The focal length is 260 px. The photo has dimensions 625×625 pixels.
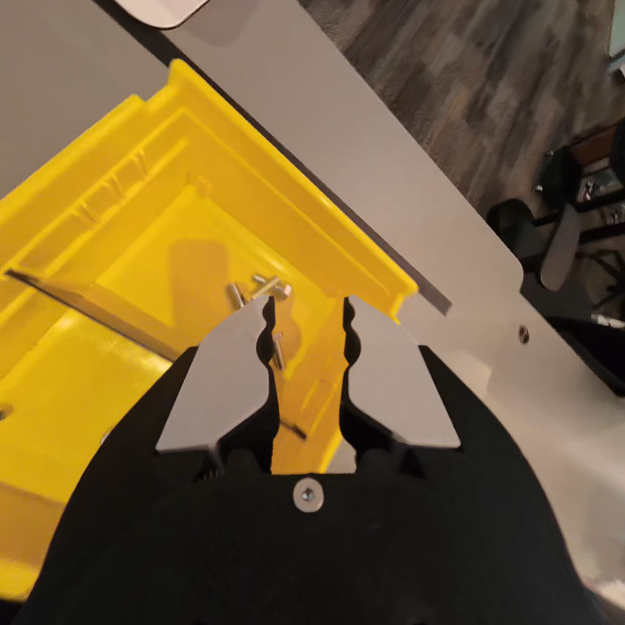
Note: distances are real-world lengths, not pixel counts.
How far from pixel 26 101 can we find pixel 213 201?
0.143 meters

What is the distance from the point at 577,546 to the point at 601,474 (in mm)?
160

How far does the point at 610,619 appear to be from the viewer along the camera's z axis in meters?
0.289

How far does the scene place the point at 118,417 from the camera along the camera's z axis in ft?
0.680

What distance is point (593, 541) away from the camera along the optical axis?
531 millimetres

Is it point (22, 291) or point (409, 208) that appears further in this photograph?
point (409, 208)

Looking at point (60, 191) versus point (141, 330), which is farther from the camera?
point (141, 330)

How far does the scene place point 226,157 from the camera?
7.42 inches

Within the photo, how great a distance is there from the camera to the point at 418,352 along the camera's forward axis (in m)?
0.092

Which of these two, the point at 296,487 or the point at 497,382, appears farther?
the point at 497,382

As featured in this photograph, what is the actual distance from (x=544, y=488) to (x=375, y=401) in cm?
65.0

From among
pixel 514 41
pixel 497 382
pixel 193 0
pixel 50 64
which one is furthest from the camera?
pixel 514 41

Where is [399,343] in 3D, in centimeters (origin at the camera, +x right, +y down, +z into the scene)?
(3.2, 1.1, 9.6)

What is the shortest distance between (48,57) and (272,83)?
0.185 metres

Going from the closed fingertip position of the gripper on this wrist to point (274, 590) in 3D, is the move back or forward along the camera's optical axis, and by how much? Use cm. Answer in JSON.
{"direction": "back", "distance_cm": 10.6}

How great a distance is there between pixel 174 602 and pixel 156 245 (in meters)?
0.240

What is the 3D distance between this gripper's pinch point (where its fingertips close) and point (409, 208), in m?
0.277

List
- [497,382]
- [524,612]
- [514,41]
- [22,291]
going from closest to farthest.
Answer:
[524,612], [22,291], [497,382], [514,41]

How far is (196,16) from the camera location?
0.252 metres

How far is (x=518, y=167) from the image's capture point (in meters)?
1.710

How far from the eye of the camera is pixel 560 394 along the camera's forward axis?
0.523 metres

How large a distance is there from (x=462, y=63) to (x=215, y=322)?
2211 millimetres

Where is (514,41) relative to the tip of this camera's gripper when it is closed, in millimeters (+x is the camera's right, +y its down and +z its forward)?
(1396, -1859, 1662)

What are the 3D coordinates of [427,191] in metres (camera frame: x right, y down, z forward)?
(0.160, -0.169, 0.365)

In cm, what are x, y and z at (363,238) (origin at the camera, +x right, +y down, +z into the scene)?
(3.7, -5.4, 19.3)

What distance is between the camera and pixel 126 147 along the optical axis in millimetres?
149

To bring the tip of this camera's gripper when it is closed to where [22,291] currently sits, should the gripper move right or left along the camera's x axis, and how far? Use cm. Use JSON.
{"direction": "left", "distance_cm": 16.5}
